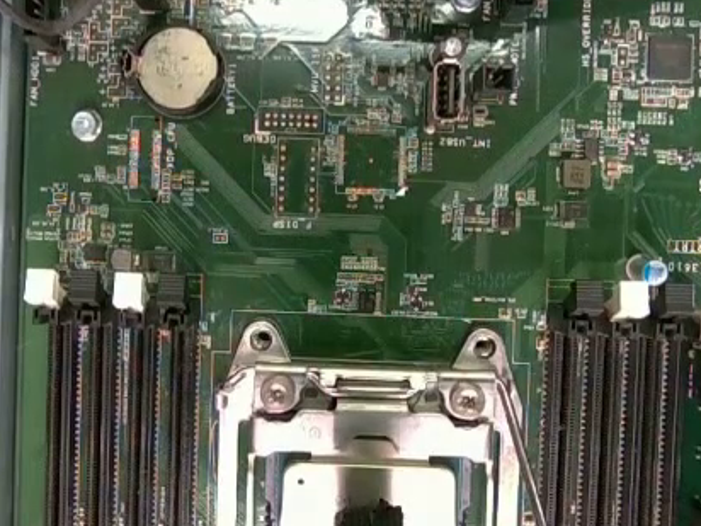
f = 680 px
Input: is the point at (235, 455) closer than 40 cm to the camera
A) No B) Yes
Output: B)
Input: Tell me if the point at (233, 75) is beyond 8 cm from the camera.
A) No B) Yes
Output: B)
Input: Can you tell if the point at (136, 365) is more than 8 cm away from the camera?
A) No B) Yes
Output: B)
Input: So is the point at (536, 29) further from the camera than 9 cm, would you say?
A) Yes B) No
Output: A)
